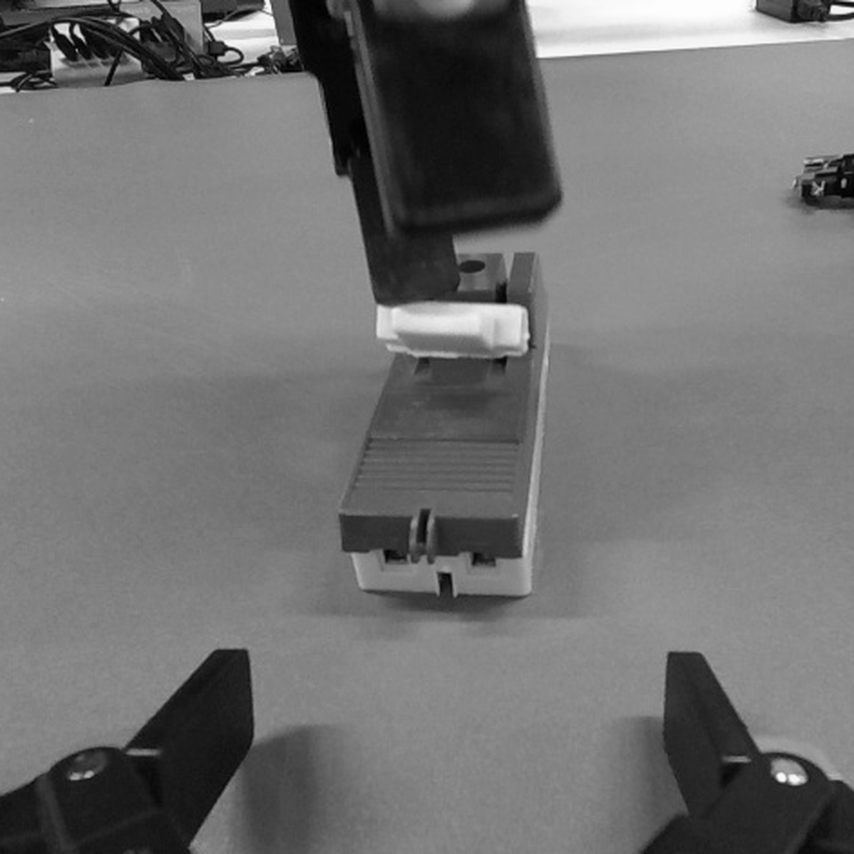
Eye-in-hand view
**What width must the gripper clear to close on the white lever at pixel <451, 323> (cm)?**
1.4

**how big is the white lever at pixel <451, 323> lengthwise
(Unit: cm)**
4.1

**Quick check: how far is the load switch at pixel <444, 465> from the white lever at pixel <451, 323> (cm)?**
3.7

